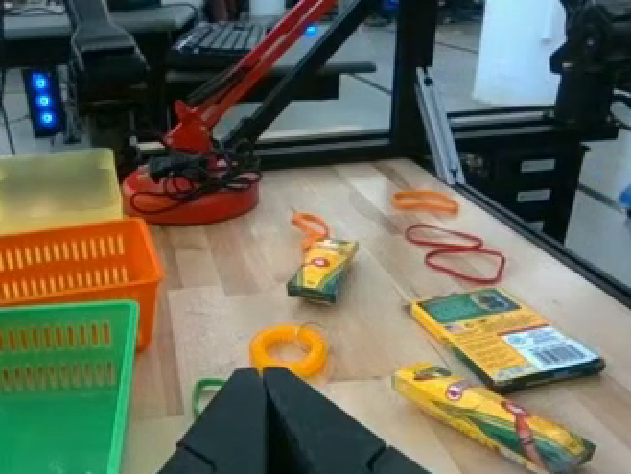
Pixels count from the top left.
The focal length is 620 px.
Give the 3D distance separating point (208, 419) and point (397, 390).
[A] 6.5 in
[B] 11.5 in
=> [B]
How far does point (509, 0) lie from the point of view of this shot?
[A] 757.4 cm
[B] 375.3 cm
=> [B]
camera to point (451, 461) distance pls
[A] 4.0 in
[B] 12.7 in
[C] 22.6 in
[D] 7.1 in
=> [B]
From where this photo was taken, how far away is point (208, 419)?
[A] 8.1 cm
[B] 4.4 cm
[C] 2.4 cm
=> [A]
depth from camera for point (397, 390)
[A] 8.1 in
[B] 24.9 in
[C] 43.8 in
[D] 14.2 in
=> [D]
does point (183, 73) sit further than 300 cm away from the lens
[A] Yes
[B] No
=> [B]
